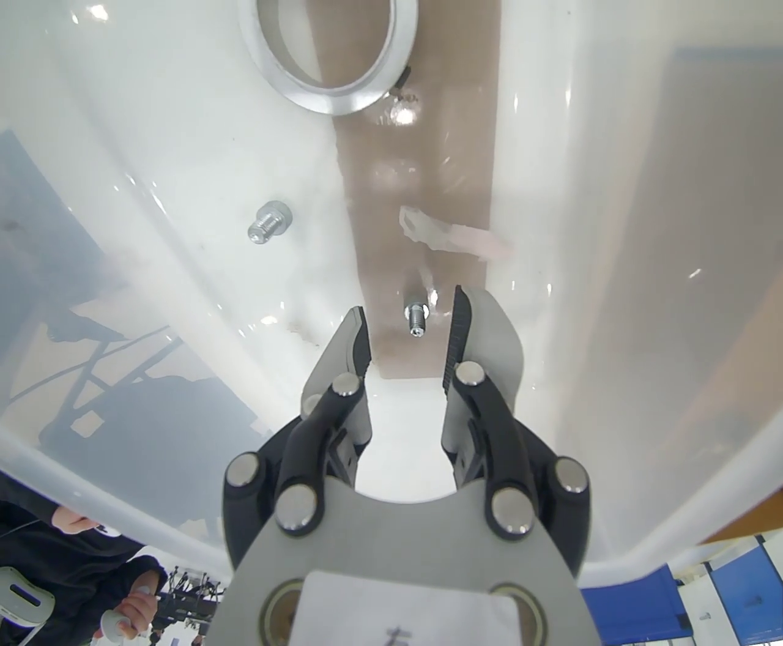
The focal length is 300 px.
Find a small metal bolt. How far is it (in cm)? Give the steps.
Position in the image: (273, 218)
Edge pixels: (248, 235), (288, 208)
Span in pixels = sqrt((288 - 248)**2 + (235 - 208)**2) = 48 px
True span ~ 2.0 cm
Distance from the camera = focal length * true span / span in pixels = 300 * 2.0 / 48 = 12.5 cm
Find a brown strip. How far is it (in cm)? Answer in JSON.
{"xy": [433, 164], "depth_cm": 11.2}
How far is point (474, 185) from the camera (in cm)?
11.6
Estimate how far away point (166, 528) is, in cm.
10.9
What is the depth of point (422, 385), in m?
0.193
